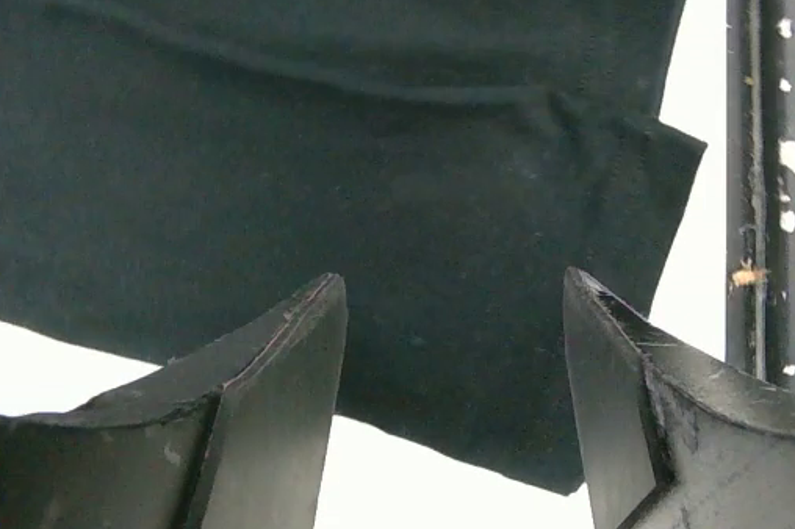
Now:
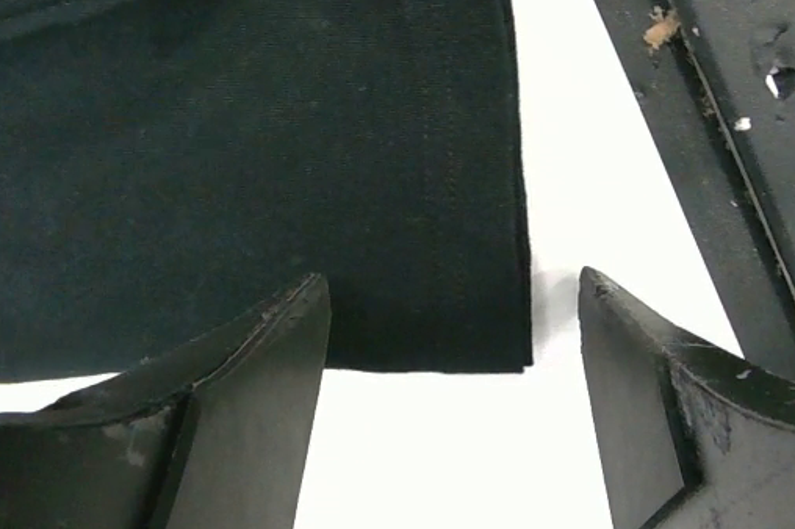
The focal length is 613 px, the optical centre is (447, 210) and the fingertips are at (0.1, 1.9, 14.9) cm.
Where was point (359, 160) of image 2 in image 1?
[512, 286]
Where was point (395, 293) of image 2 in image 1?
[495, 399]
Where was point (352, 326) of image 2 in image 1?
[444, 411]
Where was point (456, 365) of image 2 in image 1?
[520, 473]
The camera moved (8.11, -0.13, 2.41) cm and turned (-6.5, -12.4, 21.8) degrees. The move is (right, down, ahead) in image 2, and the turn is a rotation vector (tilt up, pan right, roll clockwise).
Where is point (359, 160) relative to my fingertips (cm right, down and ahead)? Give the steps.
In image 1: (512, 286)
Lens distortion: small
With the camera's turn undone = (512, 286) rotated by (6.5, 12.4, -21.8) degrees = (660, 163)
Disparity in x = 660 - 359 = 301 px
Pixels from centre = 660 - 447 = 213 px
Depth = (focal length · move right - pixels from centre · move ahead) / disparity = (613 · 8.11 - 213 · 2.41) / 301 = (4971.43 - 513.33) / 301 = 4458.1 / 301 = 14.8 cm
Right of the camera = (x - centre x) · depth / focal length = (359 - 447) · 14.8 / 613 = -2.1 cm
Down from the camera = (y - centre y) · depth / focal length = (160 - 210) · 14.8 / 613 = -1.2 cm
Offset = (right, down, depth) - fingertips = (-2.1, -1.2, 14.8) - (0.1, 1.9, 14.9) = (-2.2, -3.1, -0.1) cm
Would the fingertips close on that exact spot? no
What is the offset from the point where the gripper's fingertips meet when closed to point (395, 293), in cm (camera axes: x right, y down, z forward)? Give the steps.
In image 1: (495, 399)
Lens distortion: small
With the camera's turn undone = (495, 399) rotated by (6.5, 12.4, -21.8) degrees = (684, 277)
Disparity in x = 684 - 395 = 289 px
Pixels from centre = 684 - 447 = 237 px
Depth = (focal length · move right - pixels from centre · move ahead) / disparity = (613 · 8.11 - 237 · 2.41) / 289 = (4971.43 - 571.17) / 289 = 4400.26 / 289 = 15.2 cm
Right of the camera = (x - centre x) · depth / focal length = (395 - 447) · 15.2 / 613 = -1.3 cm
Down from the camera = (y - centre y) · depth / focal length = (293 - 210) · 15.2 / 613 = 2.1 cm
Offset = (right, down, depth) - fingertips = (-1.3, 2.1, 15.2) - (0.1, 1.9, 14.9) = (-1.4, 0.2, 0.3) cm
Would the fingertips close on that exact spot? yes
